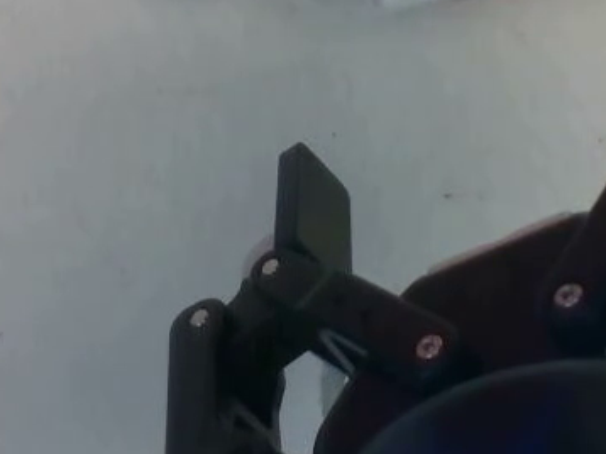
Which one's further back, the spot at pixel (393,17) or the spot at pixel (63,224)?
spot at pixel (63,224)

Determine whether the spot at pixel (68,7) is located at a distance greater than 50cm from the camera. Yes or no?
No

What is the distance between the camera and the spot at pixel (26,114)? (Unit: centimeters)
41.3

Taking depth into account, what's the distance between the spot at pixel (63,224) and the spot at pixel (278,112)? (Unit: centimeters)
10.9

The spot at pixel (180,149): more than 20cm from the lens or not? Yes or no?
Yes

